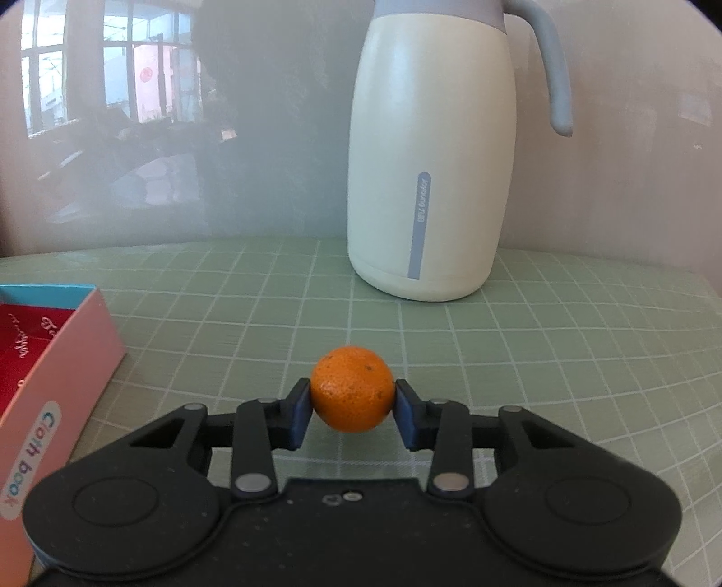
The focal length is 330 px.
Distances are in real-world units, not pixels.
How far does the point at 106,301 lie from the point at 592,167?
1.685 ft

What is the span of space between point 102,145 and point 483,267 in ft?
1.459

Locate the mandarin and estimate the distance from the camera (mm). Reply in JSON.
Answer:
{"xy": [352, 388], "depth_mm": 114}

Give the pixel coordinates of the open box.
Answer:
(62, 356)

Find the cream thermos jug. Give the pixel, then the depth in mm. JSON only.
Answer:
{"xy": [429, 171], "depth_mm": 192}

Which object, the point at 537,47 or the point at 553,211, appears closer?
the point at 537,47

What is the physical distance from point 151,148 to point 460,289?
13.99 inches

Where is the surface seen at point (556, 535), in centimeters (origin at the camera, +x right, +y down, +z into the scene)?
(3.3, 3.7, 3.7)

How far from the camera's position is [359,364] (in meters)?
0.120

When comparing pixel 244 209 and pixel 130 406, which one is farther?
pixel 244 209

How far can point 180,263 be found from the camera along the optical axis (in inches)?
11.68

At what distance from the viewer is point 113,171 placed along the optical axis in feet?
1.026

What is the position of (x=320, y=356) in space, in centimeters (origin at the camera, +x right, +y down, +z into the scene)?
(-2.0, 3.0, 20.6)

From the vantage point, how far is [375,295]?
0.843 feet

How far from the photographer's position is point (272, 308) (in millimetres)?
244

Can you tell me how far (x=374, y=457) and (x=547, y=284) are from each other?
8.96 inches

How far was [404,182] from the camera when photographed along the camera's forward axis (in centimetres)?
20.0

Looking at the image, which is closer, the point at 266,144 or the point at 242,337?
the point at 242,337

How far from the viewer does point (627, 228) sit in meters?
0.312

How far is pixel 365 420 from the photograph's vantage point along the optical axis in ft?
0.377
